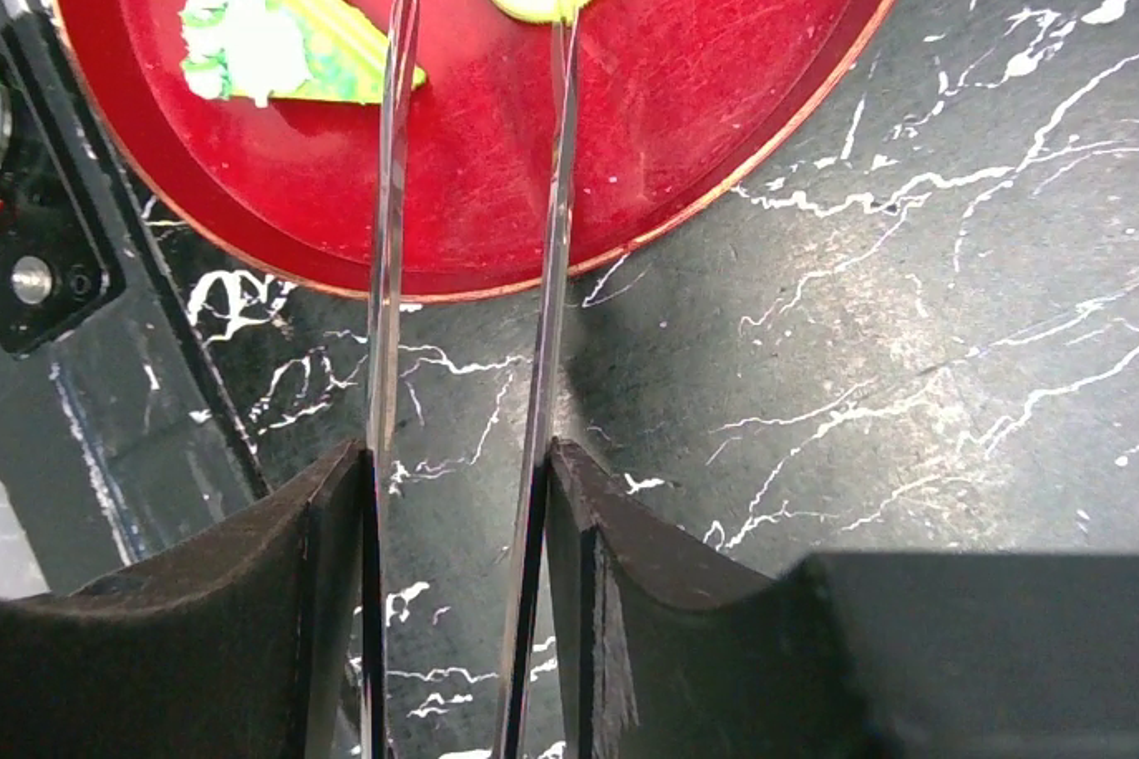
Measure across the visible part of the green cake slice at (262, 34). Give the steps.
Real size ≈ 6.1 cm
Endpoints: (184, 34), (382, 34)
Size in the image = 382 − 184 = 198 px
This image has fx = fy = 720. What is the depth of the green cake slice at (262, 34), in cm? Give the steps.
Depth = focal length × real size / size in the image = 720 × 6.1 / 198 = 22.2 cm
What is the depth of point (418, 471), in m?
0.26
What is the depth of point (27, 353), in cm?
31.5
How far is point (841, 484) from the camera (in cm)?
22.0
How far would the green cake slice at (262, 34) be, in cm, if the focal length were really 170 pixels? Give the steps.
Depth = focal length × real size / size in the image = 170 × 6.1 / 198 = 5.2 cm
